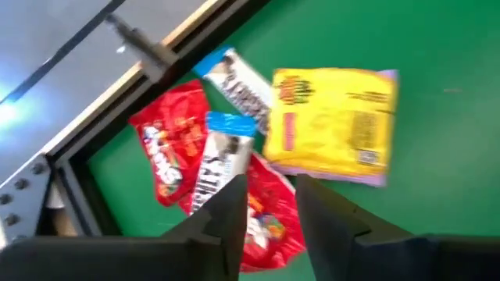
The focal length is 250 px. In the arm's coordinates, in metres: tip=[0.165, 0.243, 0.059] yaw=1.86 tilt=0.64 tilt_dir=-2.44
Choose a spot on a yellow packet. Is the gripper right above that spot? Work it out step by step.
Yellow packet: pixel (333, 125)
Where the gripper would land: (295, 192)
Error right in the image ≈ 0.028 m
Error up in the image ≈ 0.044 m
Image right, in the arm's axes = (cos(yaw), sin(yaw)) = (cos(1.86), sin(1.86)) = (-0.285, 0.958)
Image up, in the arm's axes = (-sin(yaw), cos(yaw)) = (-0.958, -0.285)
Move = error right × image right + error up × image up = 0.028 × (-0.285, 0.958) + 0.044 × (-0.958, -0.285) = (-0.050, 0.014) m
New position = tip + move = (0.165, 0.243) + (-0.050, 0.014) = (0.115, 0.257) m
Distance to move = √((-0.050)² + 0.014²) = 0.052 m
Lined up (within 0.02 m)? 0.052 ≥ 0.02, so no
